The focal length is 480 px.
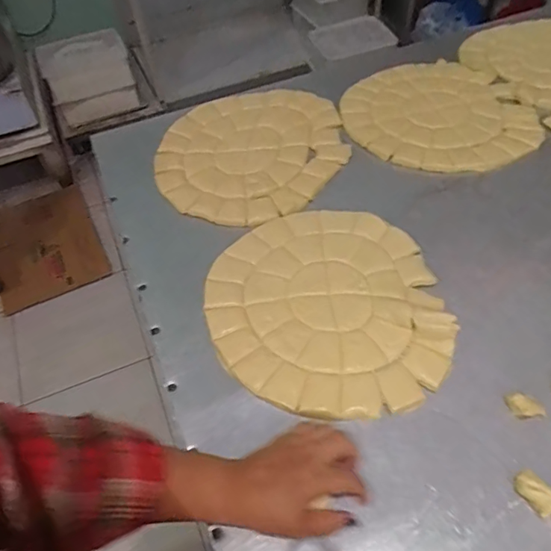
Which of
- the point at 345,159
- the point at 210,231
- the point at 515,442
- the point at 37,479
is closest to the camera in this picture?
the point at 37,479

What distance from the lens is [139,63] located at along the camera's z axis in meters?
2.389

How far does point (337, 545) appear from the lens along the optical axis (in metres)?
0.445

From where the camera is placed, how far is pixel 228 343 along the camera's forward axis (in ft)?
1.895

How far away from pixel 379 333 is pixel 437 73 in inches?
24.44

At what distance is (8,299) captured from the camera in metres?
1.766

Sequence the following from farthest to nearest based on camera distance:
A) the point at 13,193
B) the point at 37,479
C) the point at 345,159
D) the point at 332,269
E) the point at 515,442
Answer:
the point at 13,193, the point at 345,159, the point at 332,269, the point at 515,442, the point at 37,479

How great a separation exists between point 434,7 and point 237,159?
227.9cm

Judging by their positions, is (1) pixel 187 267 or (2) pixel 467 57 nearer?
(1) pixel 187 267

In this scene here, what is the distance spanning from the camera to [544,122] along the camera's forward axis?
82.3cm

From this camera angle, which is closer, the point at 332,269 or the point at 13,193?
the point at 332,269

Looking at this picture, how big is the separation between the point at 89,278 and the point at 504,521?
64.53 inches

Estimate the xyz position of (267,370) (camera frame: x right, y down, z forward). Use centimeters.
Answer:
(-0.9, 10.9, 55.0)

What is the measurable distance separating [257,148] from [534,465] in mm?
607

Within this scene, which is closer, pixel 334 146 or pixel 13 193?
pixel 334 146

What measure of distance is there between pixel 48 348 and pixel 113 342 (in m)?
0.242

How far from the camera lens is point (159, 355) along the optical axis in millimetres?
582

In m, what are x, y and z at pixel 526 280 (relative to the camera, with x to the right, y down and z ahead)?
(0.322, 0.006, 0.615)

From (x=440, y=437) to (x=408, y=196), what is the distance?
0.368 metres

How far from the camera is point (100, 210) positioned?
2.044 m

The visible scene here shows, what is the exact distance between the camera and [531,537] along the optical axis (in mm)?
445

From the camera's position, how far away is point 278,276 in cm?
63.2

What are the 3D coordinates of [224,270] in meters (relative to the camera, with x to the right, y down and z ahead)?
(-0.069, -0.007, 0.651)
